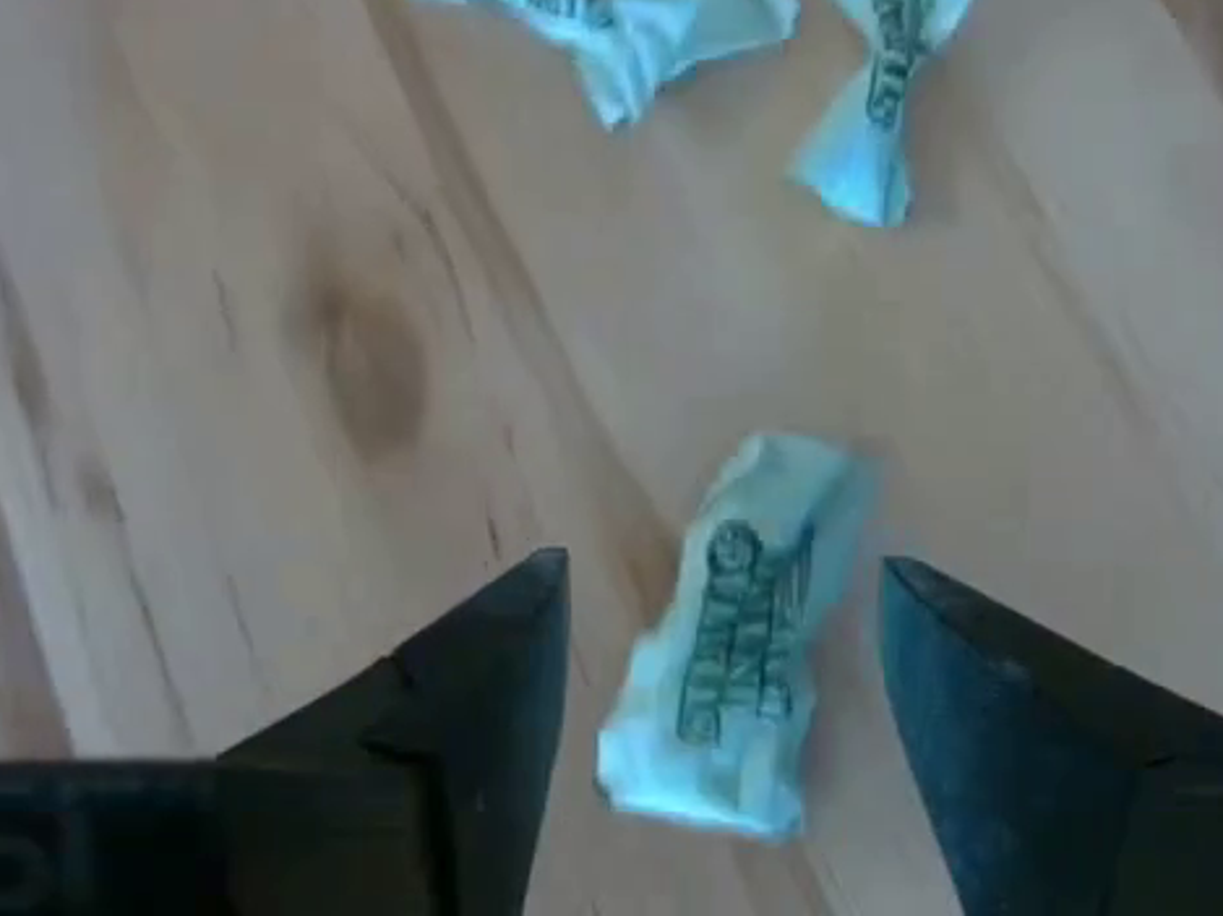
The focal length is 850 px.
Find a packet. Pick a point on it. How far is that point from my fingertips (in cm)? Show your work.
Where the fingertips would meet: pixel (738, 602), depth ~ 11.0 cm
Packet: pixel (710, 721), depth ~ 12.6 cm
Forward = object depth - fingertip depth = 12.6 - 11.0 = 1.6 cm
Right of the fingertips ~ -0.3 cm
Down from the fingertips ~ 2.1 cm
Total distance = sqrt(forward**2 + right**2 + down**2) = sqrt(1.6**2 + (-0.3)**2 + 2.1**2) = 2.7 cm
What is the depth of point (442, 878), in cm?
6.5
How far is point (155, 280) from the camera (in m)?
0.148
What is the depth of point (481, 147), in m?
0.153
